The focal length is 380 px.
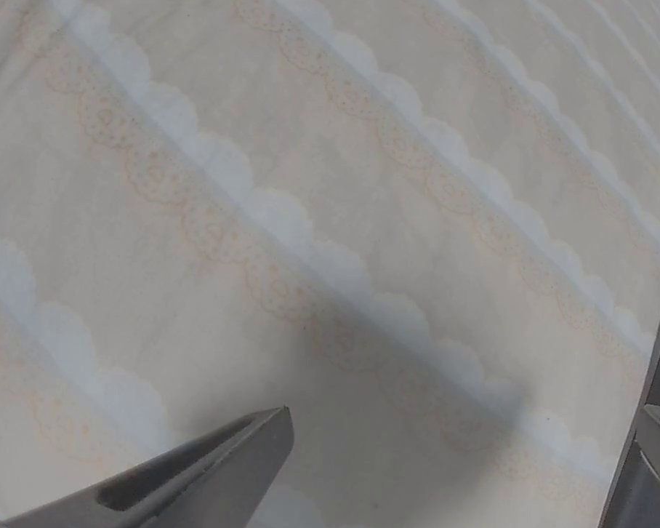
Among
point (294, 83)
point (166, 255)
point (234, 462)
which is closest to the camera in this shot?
point (234, 462)

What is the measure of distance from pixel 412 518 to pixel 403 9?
8.97 inches

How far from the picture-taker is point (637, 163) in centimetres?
19.0

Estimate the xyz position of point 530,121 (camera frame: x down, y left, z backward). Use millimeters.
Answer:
(-77, -104, -173)

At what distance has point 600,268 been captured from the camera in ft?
0.540

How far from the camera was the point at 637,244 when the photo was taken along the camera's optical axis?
0.174 m

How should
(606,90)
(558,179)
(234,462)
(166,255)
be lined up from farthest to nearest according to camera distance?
(606,90)
(558,179)
(166,255)
(234,462)

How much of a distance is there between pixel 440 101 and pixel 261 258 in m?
0.107

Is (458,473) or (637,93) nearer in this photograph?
(458,473)

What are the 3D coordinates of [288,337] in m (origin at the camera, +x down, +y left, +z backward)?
(0.024, 0.014, -0.129)

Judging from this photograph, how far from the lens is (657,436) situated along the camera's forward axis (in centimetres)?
6.4

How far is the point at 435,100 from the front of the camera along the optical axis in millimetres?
161

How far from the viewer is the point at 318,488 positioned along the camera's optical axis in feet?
0.393

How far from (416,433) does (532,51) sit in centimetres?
21.9

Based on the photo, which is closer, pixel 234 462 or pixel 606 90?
pixel 234 462

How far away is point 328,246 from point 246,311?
0.036 metres

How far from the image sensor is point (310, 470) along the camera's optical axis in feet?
0.397

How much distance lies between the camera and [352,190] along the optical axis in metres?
0.144

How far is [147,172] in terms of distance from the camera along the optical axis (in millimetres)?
129

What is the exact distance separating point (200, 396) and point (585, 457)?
16.6 centimetres

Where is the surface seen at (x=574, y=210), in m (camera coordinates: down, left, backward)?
(-0.027, -0.126, -0.168)

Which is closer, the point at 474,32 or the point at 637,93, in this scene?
the point at 474,32

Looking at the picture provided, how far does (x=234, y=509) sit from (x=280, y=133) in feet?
0.393
